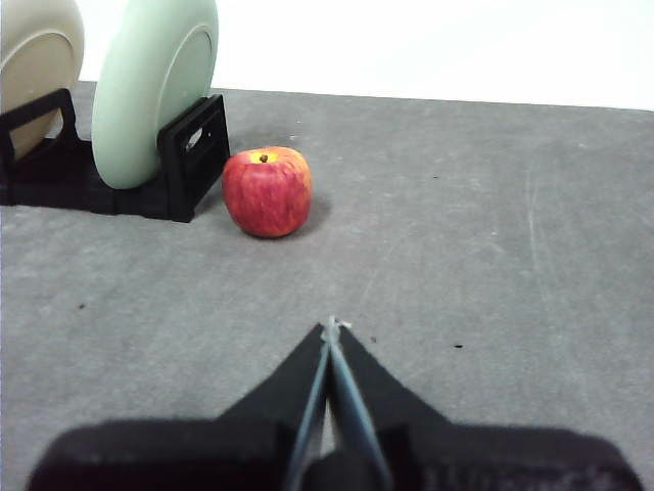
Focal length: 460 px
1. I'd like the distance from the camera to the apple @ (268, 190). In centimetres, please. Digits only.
34.5
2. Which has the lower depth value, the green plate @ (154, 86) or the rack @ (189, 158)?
green plate
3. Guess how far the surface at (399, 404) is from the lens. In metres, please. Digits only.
0.085
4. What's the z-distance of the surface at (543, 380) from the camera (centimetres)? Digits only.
26.4
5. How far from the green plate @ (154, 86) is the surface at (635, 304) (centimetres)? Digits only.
37.0
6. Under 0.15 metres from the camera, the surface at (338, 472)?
Yes.
